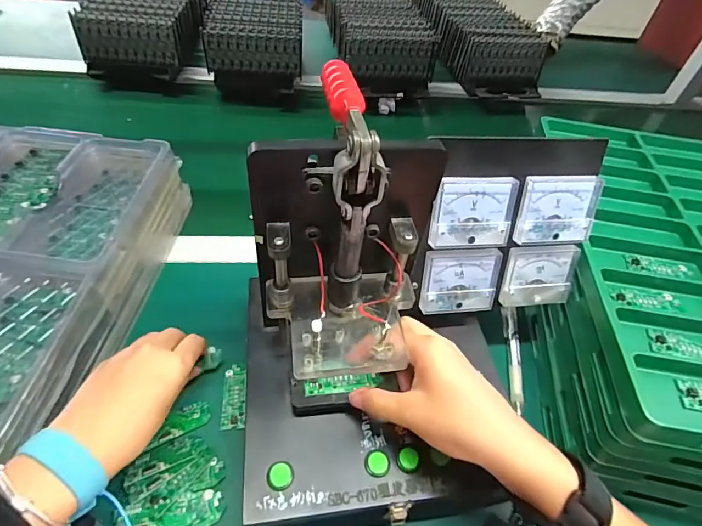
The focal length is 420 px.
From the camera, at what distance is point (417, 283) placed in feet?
1.199

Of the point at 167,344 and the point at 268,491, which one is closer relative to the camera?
the point at 268,491

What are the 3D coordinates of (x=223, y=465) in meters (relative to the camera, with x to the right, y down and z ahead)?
(-0.104, 0.164, 0.347)

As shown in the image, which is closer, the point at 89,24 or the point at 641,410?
the point at 641,410

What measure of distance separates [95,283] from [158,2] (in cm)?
61.8

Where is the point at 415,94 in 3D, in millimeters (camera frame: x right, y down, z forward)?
(123, -325, 785)

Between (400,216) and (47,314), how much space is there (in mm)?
314

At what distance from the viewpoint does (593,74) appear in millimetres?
1334

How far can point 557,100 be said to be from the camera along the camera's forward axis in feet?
3.632

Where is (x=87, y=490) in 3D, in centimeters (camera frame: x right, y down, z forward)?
(-16.2, 14.0, 26.3)

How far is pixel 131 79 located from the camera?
73.6cm

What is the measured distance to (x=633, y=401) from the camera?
0.943ft

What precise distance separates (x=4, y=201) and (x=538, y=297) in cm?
53.4

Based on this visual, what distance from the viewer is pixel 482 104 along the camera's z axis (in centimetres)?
80.3

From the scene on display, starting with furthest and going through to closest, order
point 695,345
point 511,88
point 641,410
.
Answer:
point 511,88 → point 695,345 → point 641,410

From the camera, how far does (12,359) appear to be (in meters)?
0.334

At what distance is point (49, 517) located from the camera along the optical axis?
246 mm

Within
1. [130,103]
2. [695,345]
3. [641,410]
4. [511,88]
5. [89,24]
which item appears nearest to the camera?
[641,410]

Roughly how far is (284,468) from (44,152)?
1.486 feet

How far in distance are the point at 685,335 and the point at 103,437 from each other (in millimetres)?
436

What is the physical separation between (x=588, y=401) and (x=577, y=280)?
0.106 metres

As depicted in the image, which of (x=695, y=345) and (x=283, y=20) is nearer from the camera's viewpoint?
(x=695, y=345)

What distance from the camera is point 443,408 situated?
26.9cm
